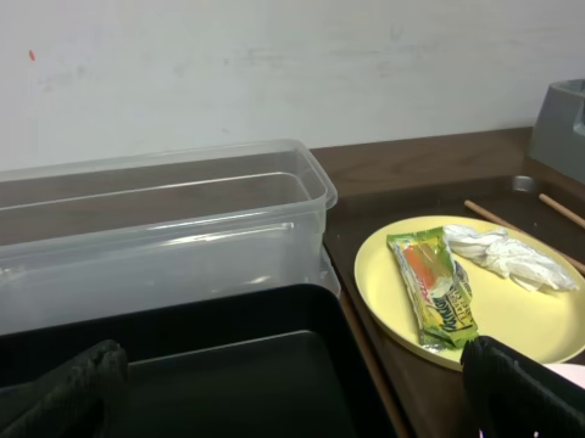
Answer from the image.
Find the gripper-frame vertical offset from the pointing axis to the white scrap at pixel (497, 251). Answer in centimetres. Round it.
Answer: Down: 10 centimetres
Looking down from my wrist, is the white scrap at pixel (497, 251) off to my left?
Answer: No
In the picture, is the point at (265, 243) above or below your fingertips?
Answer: Above
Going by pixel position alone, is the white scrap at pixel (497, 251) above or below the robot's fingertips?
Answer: Above
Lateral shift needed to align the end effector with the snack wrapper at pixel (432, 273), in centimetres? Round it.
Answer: Right: 12 centimetres
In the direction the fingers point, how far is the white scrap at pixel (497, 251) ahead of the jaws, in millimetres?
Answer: 224 millimetres
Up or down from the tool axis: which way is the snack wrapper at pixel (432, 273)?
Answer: Down
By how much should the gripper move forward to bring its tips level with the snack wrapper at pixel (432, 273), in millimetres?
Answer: 222 millimetres
